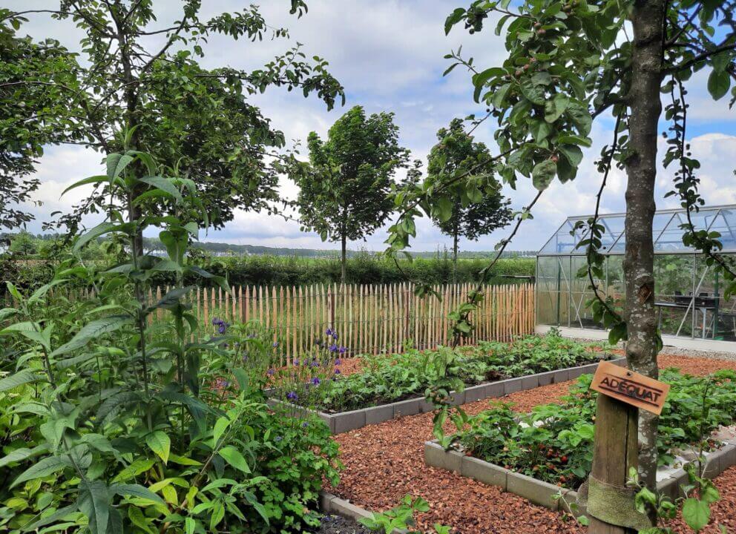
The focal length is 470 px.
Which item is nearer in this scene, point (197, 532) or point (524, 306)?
point (197, 532)

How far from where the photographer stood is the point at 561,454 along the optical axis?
11.6 feet

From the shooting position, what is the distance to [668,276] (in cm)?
1166

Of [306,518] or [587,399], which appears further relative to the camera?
[587,399]

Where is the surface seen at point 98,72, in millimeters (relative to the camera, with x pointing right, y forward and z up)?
(-3509, 6160, 2534)

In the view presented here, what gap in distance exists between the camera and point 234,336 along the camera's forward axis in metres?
2.15

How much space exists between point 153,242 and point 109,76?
4898 mm

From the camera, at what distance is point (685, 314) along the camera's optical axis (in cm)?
1119

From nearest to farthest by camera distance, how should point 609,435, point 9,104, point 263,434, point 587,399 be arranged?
point 609,435 → point 263,434 → point 587,399 → point 9,104

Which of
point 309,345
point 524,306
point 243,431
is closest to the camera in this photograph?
point 243,431

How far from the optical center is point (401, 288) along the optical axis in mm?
9812

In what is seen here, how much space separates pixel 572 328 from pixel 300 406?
1057 centimetres

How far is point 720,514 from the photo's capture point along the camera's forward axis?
10.6 feet

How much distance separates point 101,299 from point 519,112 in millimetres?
1790

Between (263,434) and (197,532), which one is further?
(263,434)

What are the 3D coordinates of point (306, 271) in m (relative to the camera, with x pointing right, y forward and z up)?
(-2.07, 15.80, -0.14)

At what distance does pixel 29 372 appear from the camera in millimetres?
1952

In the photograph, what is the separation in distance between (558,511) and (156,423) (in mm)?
2640

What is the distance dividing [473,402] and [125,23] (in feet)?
21.6

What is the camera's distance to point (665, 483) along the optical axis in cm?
321

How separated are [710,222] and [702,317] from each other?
2.48m

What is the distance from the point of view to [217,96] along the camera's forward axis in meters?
6.30

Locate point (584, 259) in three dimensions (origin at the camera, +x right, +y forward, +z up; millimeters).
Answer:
(5699, 12477, 186)
